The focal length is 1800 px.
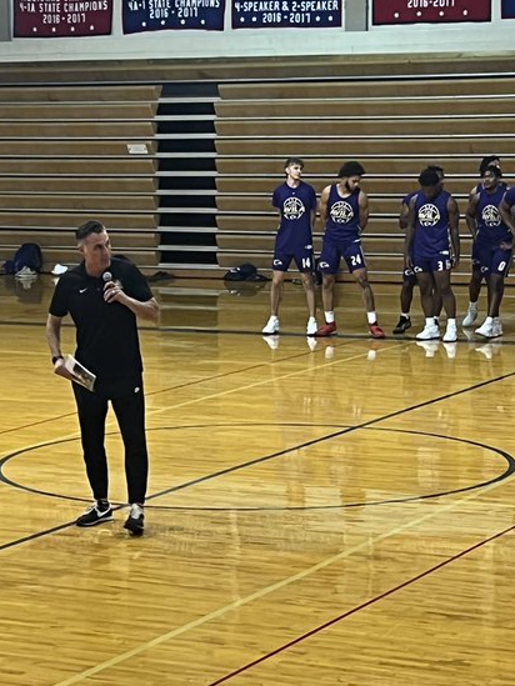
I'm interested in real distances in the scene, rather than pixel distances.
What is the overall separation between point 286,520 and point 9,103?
16831 mm

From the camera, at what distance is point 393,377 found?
14804 mm

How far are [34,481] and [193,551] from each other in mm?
2001

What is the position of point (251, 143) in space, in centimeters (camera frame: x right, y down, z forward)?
(-8, -263, 2378)

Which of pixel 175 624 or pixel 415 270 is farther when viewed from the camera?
pixel 415 270

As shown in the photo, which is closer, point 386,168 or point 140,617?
point 140,617

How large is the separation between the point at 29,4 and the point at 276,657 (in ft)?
66.3

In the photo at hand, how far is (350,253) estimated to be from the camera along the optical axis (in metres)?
17.3

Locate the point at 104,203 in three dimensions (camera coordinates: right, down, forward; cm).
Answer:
(-212, -193, 2485)

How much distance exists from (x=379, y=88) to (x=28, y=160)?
17.5 ft

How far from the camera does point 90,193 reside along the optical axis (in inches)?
982

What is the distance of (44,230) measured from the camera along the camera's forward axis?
993 inches

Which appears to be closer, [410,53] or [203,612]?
[203,612]

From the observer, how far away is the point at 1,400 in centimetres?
1369

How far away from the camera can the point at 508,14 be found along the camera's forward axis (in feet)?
75.0

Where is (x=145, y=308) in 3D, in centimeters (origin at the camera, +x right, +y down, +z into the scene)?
(-54, -17, 871)

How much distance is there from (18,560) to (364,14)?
1634cm

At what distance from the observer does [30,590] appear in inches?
314

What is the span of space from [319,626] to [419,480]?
3164 millimetres

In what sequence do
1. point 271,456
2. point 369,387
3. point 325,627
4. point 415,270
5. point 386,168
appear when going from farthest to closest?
point 386,168 > point 415,270 > point 369,387 > point 271,456 > point 325,627

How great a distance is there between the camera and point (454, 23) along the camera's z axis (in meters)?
23.2

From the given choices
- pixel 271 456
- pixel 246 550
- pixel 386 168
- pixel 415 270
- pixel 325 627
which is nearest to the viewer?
pixel 325 627

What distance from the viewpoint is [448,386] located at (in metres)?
14.3
